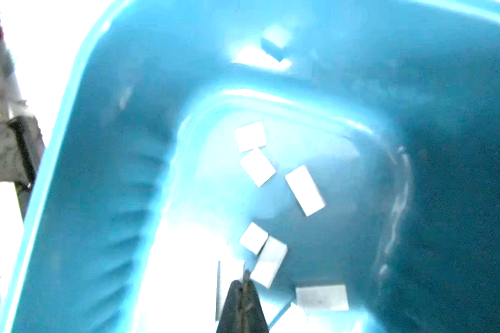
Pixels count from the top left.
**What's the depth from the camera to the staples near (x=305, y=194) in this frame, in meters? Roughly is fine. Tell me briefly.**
0.12 m or so.

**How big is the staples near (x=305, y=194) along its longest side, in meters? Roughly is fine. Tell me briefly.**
0.03 m or so.

